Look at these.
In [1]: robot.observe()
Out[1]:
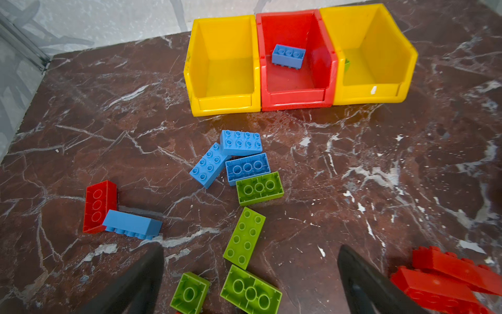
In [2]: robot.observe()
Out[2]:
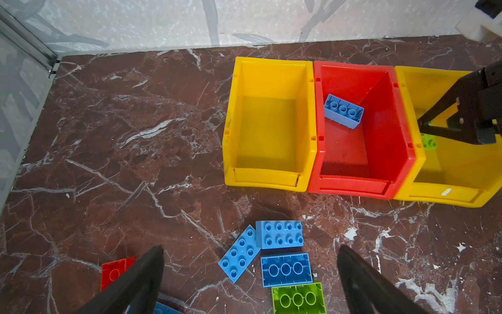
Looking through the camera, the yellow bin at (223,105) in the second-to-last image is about 30.4cm away.
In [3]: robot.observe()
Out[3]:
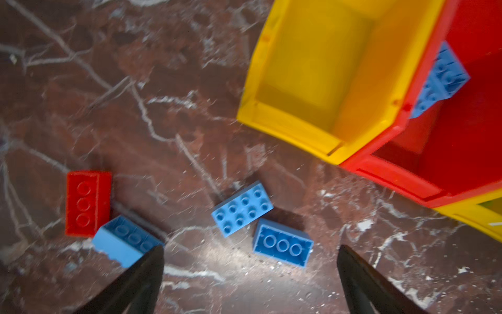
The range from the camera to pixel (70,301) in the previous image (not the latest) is 24.1cm.
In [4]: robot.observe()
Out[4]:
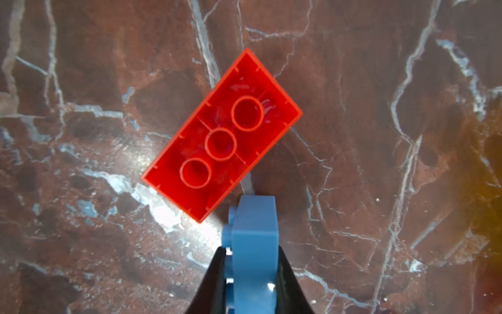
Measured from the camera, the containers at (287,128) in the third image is 17.7cm away.
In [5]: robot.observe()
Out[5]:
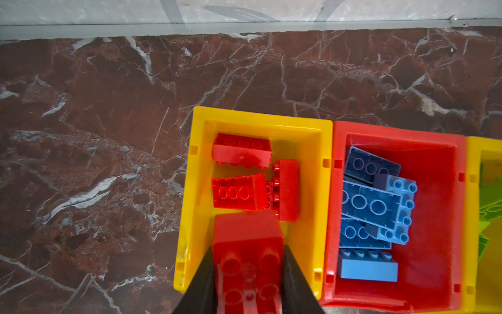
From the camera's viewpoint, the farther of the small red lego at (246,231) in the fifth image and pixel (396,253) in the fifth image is pixel (396,253) in the fifth image.
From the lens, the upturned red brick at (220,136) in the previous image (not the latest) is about 8.1cm away.
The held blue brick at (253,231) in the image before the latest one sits 7.3cm from the camera.
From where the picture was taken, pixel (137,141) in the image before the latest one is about 9.2cm away.
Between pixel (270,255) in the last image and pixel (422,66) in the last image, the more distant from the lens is pixel (422,66) in the last image.
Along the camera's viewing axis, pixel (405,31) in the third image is 15.9cm out.
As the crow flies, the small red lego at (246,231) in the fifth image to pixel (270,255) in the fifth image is 1.4cm.
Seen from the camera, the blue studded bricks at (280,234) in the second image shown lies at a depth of 23.5cm.
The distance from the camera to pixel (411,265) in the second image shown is 24.9cm.
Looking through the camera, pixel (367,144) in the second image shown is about 30.0cm away.
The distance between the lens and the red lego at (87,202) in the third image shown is 18.9cm.
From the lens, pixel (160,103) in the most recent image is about 22.4cm away.
